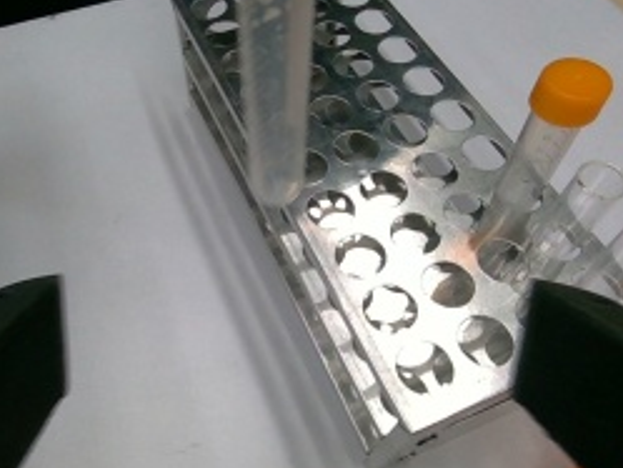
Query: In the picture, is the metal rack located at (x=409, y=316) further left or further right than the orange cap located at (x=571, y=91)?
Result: left
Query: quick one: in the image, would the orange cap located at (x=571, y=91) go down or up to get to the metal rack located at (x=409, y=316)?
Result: down
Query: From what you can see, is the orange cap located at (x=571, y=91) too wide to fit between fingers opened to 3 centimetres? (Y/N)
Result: N
